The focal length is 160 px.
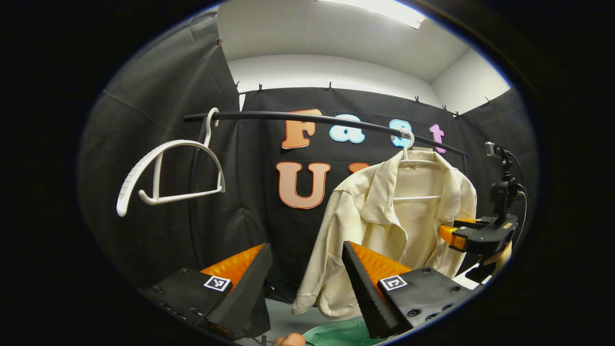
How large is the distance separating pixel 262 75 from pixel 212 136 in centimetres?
117.5

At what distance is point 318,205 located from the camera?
0.918 metres

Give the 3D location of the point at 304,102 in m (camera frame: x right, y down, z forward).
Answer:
(-0.018, -0.635, 1.048)

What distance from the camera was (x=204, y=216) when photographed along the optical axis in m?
0.581

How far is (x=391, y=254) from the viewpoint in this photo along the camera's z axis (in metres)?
0.296

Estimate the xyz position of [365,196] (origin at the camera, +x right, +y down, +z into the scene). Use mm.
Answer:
(146, 58, 360)

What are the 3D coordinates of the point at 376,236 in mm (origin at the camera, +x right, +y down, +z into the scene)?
(173, 170, 325)

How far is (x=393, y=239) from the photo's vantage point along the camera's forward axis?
301 millimetres

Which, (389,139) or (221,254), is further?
(389,139)

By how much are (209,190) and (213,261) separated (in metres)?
0.416

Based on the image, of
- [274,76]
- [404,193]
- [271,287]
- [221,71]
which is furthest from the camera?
[274,76]

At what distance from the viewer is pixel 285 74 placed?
1288mm

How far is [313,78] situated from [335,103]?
59.0 cm

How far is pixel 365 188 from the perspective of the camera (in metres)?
0.361

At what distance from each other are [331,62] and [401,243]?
76.84 inches

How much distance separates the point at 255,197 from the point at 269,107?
759 mm

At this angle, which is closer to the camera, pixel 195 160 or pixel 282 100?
pixel 195 160

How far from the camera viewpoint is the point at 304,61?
1322 millimetres

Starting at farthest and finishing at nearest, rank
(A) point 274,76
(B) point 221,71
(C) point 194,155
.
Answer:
(A) point 274,76 > (B) point 221,71 > (C) point 194,155

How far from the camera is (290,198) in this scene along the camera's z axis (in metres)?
0.944

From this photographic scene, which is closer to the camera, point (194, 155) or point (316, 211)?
point (194, 155)

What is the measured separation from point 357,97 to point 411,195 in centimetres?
106.9

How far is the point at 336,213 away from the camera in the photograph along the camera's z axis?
14.05 inches
